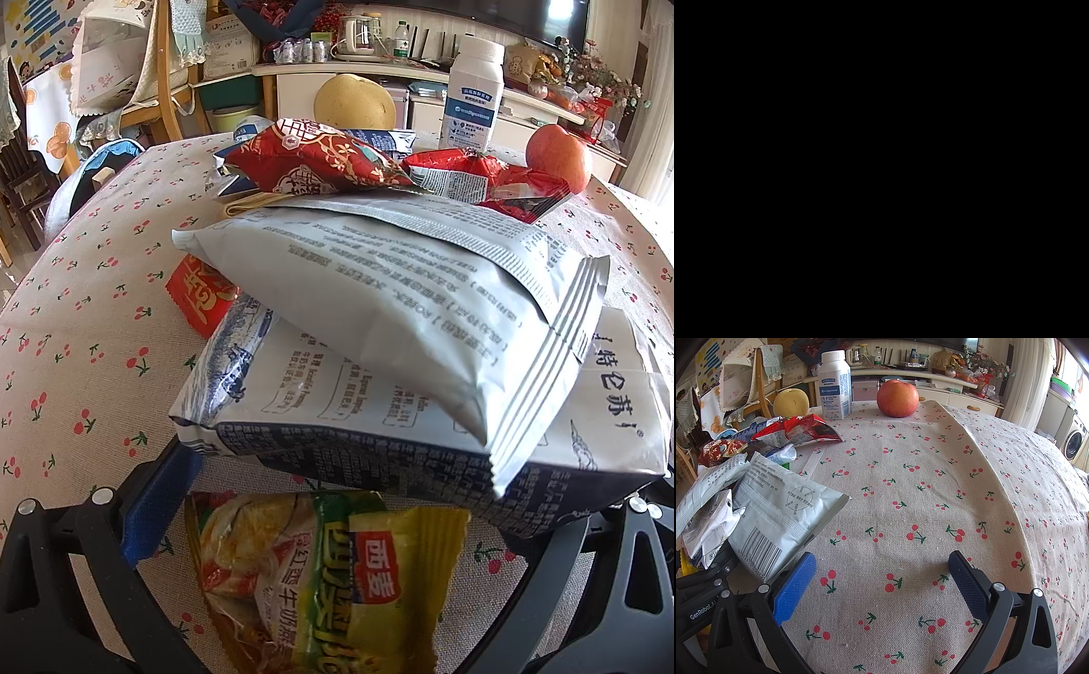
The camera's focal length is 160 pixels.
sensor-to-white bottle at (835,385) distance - 208 millimetres.
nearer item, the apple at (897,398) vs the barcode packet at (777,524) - The barcode packet.
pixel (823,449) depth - 201 millimetres.
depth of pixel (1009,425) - 316 millimetres.
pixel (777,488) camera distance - 114 millimetres.
